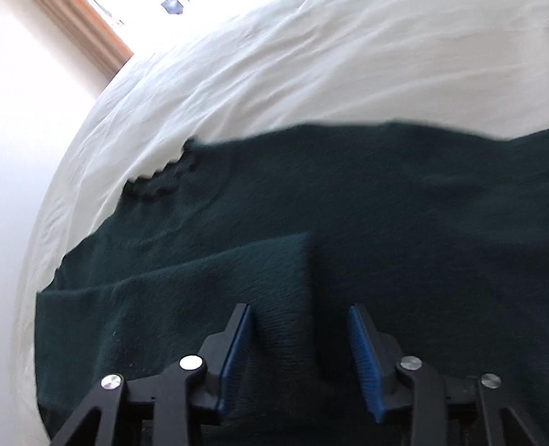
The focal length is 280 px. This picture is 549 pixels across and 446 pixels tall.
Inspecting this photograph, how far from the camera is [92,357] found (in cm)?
17.5

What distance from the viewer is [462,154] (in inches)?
5.01

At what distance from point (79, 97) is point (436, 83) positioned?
2.01 metres

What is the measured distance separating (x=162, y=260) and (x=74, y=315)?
12.8cm

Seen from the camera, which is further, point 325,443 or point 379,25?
point 379,25

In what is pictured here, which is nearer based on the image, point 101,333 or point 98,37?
point 101,333

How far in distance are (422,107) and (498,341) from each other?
0.15 metres

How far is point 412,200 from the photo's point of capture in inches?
5.02

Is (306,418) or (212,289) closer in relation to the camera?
(306,418)

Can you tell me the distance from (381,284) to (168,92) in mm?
414

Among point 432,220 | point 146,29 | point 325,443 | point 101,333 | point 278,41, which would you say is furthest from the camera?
point 146,29

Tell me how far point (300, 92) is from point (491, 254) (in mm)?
199

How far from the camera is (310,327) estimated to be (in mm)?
113

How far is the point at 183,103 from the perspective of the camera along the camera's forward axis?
33.2 centimetres

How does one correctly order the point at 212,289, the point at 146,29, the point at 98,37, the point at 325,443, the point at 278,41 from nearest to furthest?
1. the point at 325,443
2. the point at 212,289
3. the point at 278,41
4. the point at 98,37
5. the point at 146,29

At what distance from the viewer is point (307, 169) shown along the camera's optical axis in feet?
0.55

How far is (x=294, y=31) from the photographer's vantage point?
0.32 meters

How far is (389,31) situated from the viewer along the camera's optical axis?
0.759ft

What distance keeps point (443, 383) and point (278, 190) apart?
0.445 feet

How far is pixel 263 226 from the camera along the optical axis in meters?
0.16

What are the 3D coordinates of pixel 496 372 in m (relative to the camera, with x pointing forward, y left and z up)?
(0.071, -0.084, -0.057)

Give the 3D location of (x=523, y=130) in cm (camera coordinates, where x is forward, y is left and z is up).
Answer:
(12.1, -15.9, 6.5)

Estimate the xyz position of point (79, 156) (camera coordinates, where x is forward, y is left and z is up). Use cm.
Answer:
(48.2, 41.9, 14.6)
